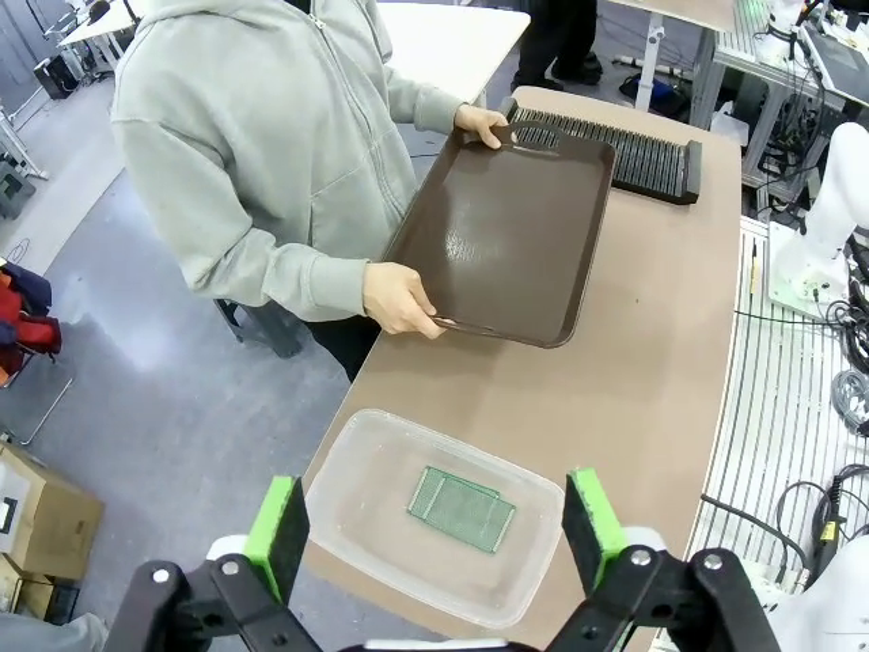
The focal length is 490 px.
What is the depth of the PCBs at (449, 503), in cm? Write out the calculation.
Real size ≈ 15.0 cm
Edge pixels: (416, 488), (508, 529)
Size in the image = √((508 - 416)² + (529 - 488)²) = 101 px
Depth = focal length · real size / size in the image = 490 · 15.0 / 101 = 72.8 cm
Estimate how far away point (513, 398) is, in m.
0.76
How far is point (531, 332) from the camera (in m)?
0.62
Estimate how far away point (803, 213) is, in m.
1.84
